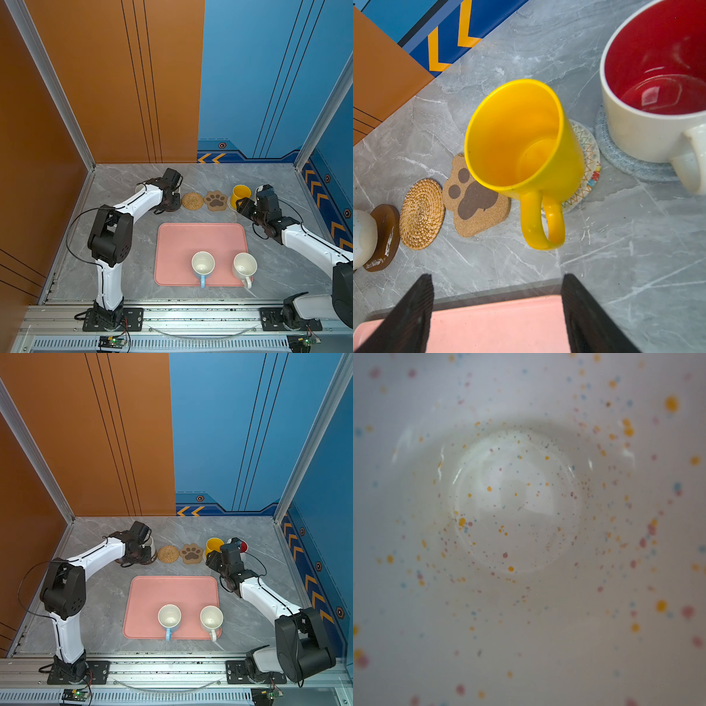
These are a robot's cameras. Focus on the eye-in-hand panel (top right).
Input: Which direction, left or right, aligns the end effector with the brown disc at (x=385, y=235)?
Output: In this image, the brown disc at (x=385, y=235) sits on the gripper's left.
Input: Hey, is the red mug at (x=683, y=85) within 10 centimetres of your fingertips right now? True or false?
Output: false
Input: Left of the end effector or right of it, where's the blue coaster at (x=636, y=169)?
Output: With respect to the fingers, the blue coaster at (x=636, y=169) is located on the right.
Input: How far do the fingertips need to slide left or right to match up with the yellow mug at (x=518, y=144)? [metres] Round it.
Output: Compared with the fingertips, the yellow mug at (x=518, y=144) sits off to the side by 0.02 metres right.
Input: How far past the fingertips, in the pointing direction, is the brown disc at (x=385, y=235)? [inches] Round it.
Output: In the gripper's forward direction, the gap from the tips to the brown disc at (x=385, y=235) measures 8 inches.
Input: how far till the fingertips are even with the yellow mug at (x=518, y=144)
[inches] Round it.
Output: Along where the gripper points, the separation between its tips and the yellow mug at (x=518, y=144) is 6 inches.
